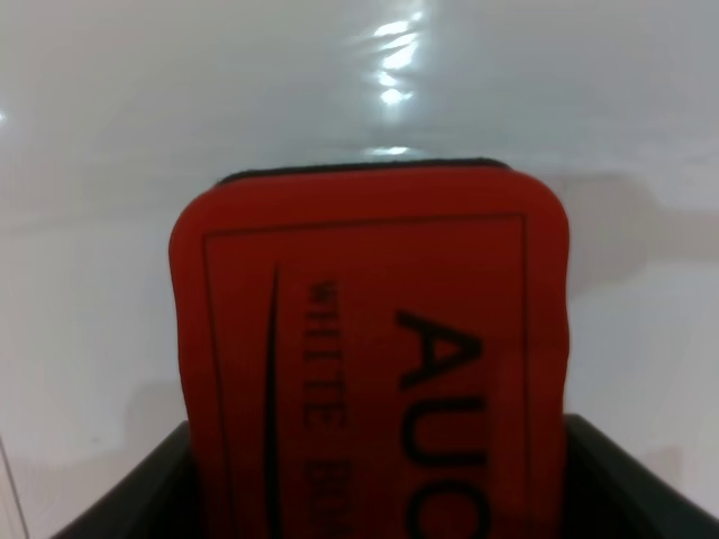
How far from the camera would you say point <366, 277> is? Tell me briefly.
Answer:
Depth: 8.5 cm.
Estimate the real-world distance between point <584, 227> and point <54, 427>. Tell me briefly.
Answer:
Best guess: 14.1 cm.
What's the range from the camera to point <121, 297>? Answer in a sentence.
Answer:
It's 16.9 cm away.
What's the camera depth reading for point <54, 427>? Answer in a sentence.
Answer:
It's roughly 17.3 cm from the lens.
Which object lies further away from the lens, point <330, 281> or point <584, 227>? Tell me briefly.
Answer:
Point <584, 227>, by depth.
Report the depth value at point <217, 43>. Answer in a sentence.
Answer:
I'd estimate 15.8 cm.
